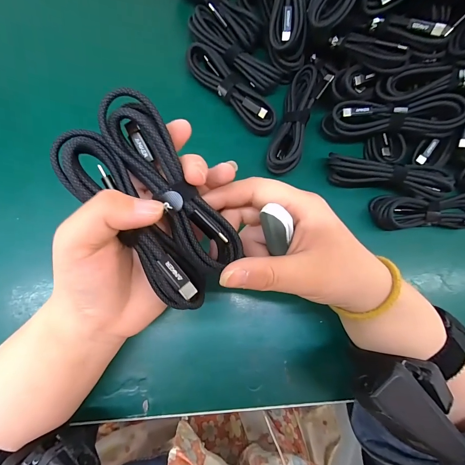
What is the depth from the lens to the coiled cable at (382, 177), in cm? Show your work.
Opposite edges: (327, 168), (454, 186)
Actual size parallel to the image plane ≈ 12.0 cm
Size in pixels = sqrt((454 - 327)^2 + (186 - 168)^2) = 128 px
Focal length ≈ 280 px
Depth = focal length * actual size / size in pixels = 280 * 12.0 / 128 = 26.2 cm
